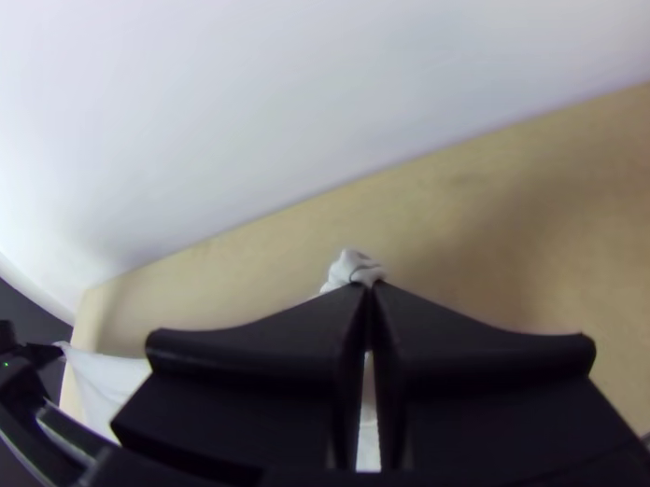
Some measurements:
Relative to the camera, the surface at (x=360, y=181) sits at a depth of 10.8 inches.
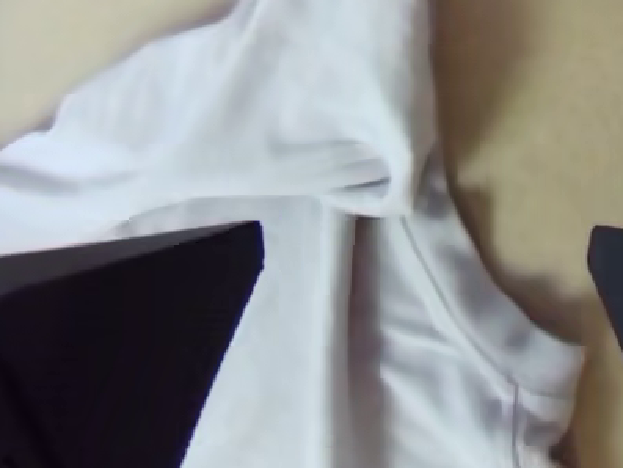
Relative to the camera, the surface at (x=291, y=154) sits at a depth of 8.4 inches.
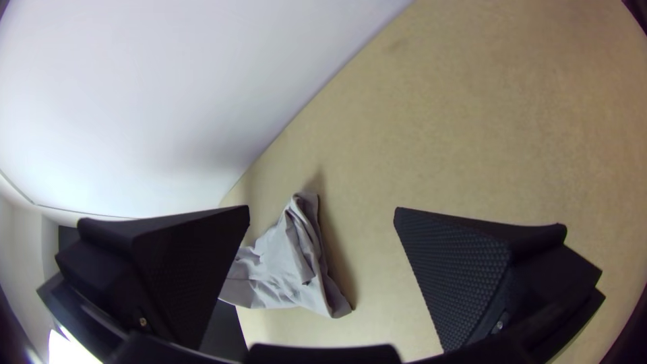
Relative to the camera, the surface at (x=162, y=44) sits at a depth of 9.6 inches.
